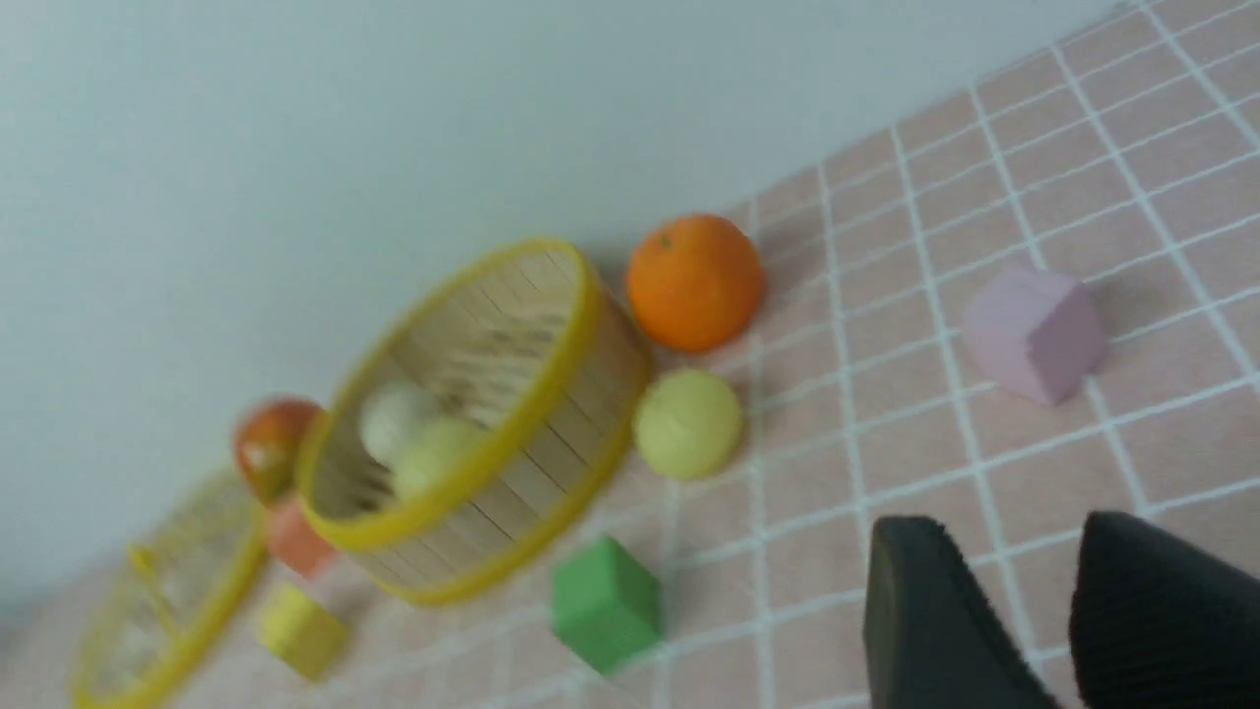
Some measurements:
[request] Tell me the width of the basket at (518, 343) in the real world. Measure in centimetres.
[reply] 19.0 centimetres
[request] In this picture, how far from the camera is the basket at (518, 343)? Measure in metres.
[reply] 0.535 metres
